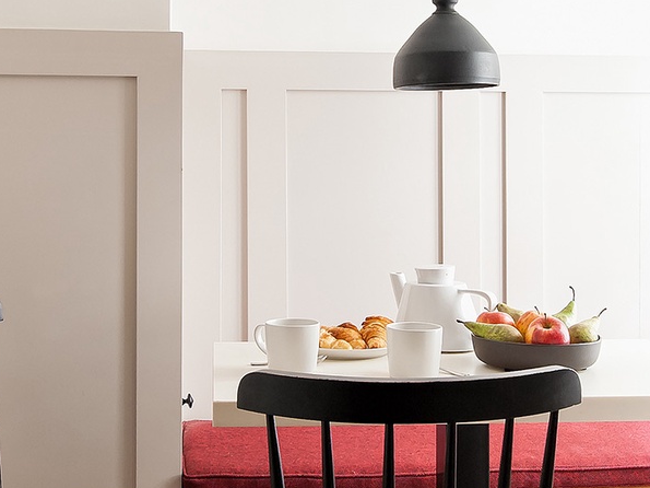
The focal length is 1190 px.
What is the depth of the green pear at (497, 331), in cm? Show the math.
Edge pixels: (467, 329), (521, 334)
Actual span ≈ 10.7 cm
Span in the image = √((521 - 467)² + (334 - 329)²) = 54 px
Distance from the camera = focal length · actual span / span in the image = 1190 · 10.7 / 54 = 235.8 cm
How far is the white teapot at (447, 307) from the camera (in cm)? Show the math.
Edge pixels: (390, 282), (470, 334)
Actual span ≈ 20.4 cm
Span in the image = √((470 - 390)² + (334 - 282)²) = 95 px
Distance from the camera = focal length · actual span / span in the image = 1190 · 20.4 / 95 = 255.5 cm
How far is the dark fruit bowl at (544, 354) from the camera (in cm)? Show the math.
Edge pixels: (473, 352), (598, 357)
Actual span ≈ 24.7 cm
Span in the image = √((598 - 473)² + (357 - 352)²) = 125 px
Distance from the camera = focal length · actual span / span in the image = 1190 · 24.7 / 125 = 235.1 cm
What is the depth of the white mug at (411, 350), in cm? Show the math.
Edge pixels: (415, 321), (415, 378)
Actual span ≈ 10.5 cm
Span in the image = 378 - 321 = 57 px
Distance from the camera = focal length · actual span / span in the image = 1190 · 10.5 / 57 = 219.2 cm
